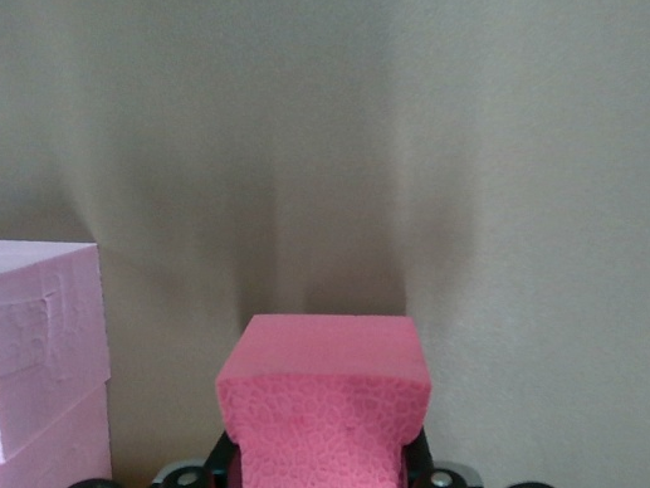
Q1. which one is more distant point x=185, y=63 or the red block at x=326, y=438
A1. The more distant is point x=185, y=63.

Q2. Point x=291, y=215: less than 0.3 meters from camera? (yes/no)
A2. Yes.

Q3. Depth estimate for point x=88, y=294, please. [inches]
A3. It's roughly 7.8 inches from the lens.

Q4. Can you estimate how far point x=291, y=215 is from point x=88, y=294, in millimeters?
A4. Just about 87 millimeters.

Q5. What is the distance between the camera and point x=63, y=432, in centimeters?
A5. Around 18.5 centimeters.

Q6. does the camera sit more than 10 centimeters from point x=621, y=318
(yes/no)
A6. Yes.

